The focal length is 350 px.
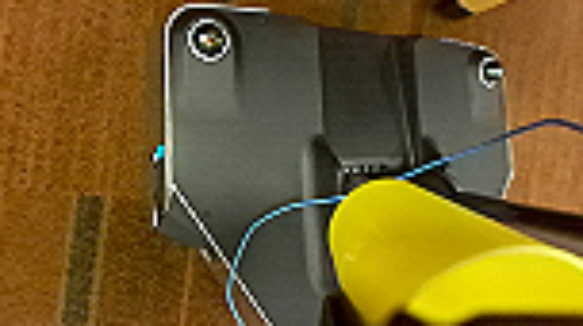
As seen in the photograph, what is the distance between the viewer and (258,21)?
1.674ft

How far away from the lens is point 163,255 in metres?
0.737

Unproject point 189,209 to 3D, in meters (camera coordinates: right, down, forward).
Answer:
(-0.132, 0.060, 0.453)

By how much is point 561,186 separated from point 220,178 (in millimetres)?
1363

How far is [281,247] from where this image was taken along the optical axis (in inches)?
19.80

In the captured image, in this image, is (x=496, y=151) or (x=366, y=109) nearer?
(x=366, y=109)

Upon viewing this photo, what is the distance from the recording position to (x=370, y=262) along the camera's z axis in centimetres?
14.9

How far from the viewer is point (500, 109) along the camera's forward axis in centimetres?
69.6

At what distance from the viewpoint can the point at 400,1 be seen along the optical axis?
0.949 metres

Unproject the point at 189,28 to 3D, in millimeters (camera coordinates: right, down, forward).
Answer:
(-136, -180, 462)

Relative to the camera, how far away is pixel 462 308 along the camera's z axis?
4.15 inches

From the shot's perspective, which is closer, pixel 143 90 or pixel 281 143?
pixel 281 143

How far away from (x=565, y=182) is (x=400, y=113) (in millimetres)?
1069

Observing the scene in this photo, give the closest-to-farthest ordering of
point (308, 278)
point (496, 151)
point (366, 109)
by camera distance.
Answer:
point (308, 278) < point (366, 109) < point (496, 151)

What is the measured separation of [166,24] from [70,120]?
0.340 metres

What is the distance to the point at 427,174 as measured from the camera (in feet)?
1.856

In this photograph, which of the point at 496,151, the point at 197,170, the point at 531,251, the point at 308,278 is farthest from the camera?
the point at 496,151

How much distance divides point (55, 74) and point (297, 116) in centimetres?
47.5

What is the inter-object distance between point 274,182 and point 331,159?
3.78 inches

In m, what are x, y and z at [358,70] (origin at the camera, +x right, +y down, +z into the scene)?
(0.119, -0.164, 0.617)

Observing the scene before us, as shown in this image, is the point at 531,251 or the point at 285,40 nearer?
the point at 531,251

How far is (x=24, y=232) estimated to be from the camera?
0.641 m

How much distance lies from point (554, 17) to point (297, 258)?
4.330 ft
